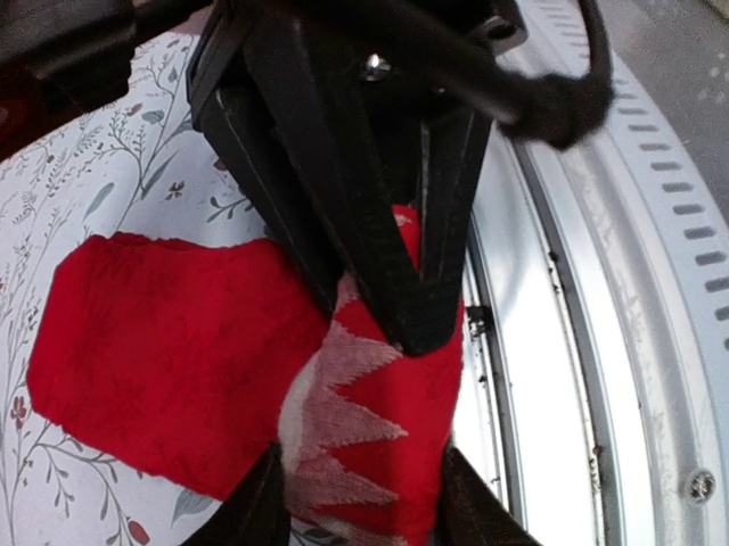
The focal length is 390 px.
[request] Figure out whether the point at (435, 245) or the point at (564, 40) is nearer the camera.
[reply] point at (435, 245)
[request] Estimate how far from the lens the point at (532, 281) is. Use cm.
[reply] 11.6
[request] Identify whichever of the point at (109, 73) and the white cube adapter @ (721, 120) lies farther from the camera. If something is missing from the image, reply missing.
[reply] missing
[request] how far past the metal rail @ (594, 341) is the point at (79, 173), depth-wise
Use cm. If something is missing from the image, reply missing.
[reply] 8.6
